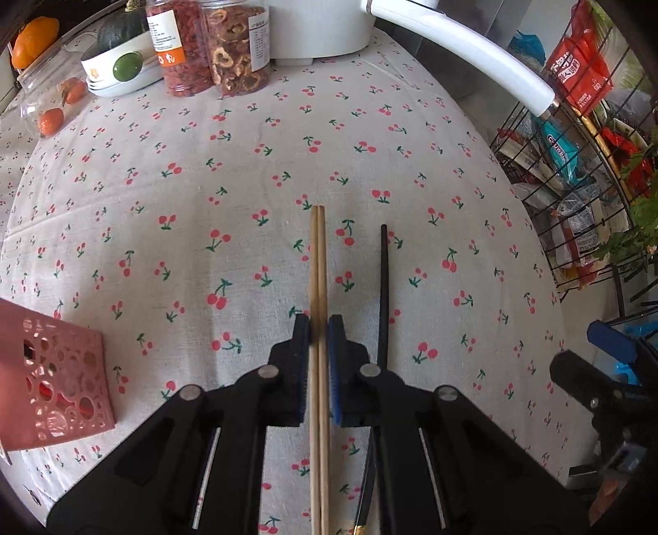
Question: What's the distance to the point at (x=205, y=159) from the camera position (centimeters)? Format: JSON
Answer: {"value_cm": 16.6}

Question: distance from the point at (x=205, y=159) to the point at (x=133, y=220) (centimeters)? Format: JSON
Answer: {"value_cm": 7.0}

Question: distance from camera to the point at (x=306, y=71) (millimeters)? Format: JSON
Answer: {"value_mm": 216}

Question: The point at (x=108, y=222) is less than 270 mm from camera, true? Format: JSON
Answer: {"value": true}

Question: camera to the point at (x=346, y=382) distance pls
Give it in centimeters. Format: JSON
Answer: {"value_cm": 7.6}

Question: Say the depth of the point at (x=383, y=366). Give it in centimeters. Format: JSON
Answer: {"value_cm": 12.8}

